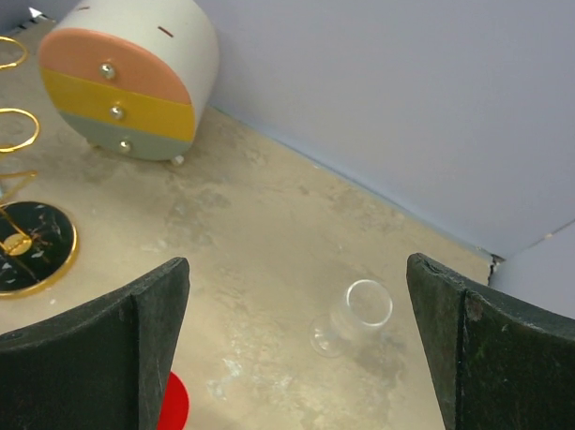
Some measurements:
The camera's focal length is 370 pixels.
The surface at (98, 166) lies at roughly 674 mm from the camera.
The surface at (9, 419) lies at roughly 62 mm from the camera.
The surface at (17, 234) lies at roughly 563 mm from the camera.
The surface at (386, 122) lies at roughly 654 mm from the camera.
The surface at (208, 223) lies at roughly 658 mm from the camera.
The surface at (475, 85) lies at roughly 540 mm from the camera.
